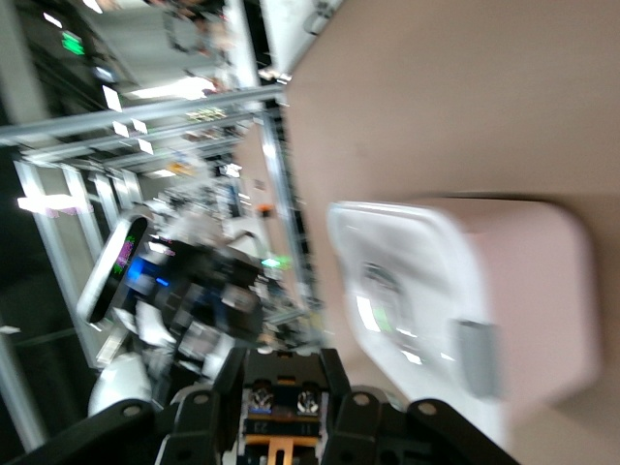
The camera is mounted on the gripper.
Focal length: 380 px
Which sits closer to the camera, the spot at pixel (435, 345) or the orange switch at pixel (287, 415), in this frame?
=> orange switch at pixel (287, 415)
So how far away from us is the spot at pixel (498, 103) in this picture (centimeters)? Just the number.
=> 40.4
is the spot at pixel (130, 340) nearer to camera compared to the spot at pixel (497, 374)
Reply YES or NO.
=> NO
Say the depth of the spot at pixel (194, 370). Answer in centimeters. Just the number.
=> 30.6
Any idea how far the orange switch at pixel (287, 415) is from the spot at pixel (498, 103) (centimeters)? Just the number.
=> 40.6
